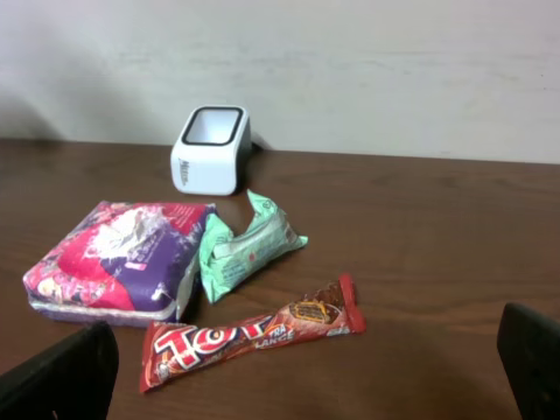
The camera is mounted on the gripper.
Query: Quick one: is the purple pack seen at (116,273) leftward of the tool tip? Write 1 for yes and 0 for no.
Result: 1
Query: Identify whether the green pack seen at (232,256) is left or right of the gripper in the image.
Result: left
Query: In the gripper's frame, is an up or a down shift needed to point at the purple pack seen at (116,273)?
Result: down
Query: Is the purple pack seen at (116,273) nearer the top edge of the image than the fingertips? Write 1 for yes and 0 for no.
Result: 1
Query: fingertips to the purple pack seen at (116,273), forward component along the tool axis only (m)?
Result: 0.169m
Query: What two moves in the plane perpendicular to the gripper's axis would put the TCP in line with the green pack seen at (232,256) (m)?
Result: 0.057m to the left, 0.102m down
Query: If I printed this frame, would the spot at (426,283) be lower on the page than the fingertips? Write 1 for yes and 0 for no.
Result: 0
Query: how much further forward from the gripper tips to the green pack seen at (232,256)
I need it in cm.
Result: 20.9cm
